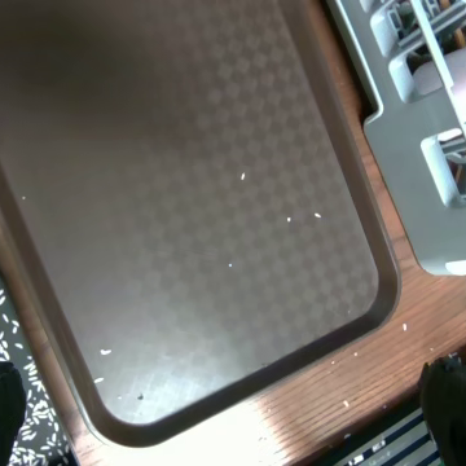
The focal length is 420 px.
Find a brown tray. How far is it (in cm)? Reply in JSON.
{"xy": [148, 114], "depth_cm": 34.7}
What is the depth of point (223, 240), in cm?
36.0
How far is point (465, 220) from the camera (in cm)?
34.7
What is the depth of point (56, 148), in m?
0.327
